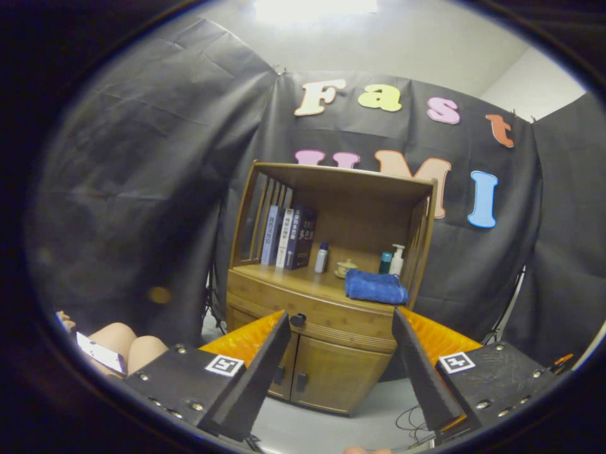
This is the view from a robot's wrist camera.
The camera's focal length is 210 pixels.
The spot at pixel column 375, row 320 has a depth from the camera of 431 mm.
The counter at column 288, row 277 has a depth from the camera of 636 mm.
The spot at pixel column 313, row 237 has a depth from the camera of 867 mm.
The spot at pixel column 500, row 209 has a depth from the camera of 614 mm.
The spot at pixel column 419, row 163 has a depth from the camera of 777 mm.
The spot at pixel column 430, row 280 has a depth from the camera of 737 mm.
